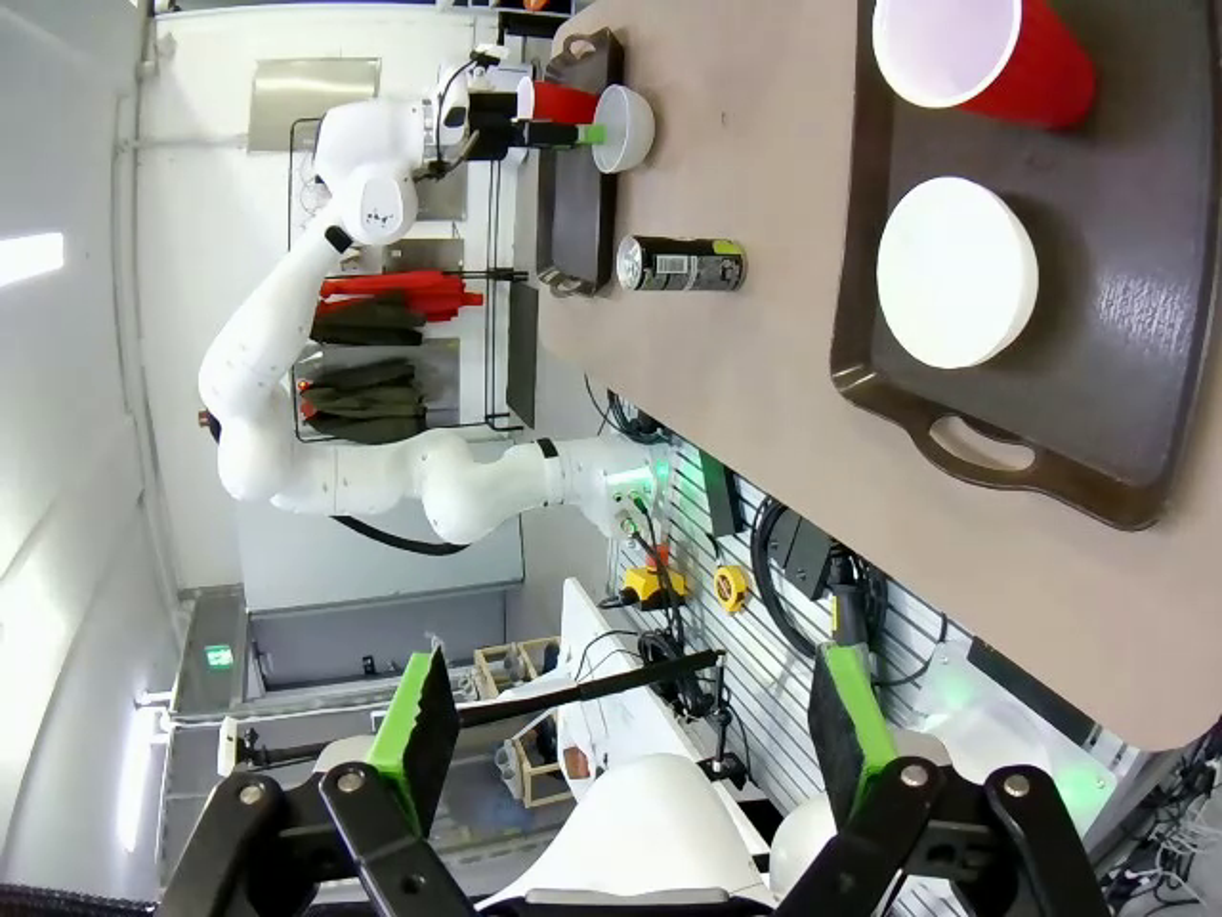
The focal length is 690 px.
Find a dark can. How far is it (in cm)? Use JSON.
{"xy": [652, 262], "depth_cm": 60.3}
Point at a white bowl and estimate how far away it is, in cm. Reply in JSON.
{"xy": [621, 113], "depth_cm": 74.5}
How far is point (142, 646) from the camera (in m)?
3.491
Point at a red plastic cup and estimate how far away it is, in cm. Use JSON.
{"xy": [990, 37], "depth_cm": 30.9}
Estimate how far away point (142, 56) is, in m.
2.935
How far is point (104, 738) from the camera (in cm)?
278.5
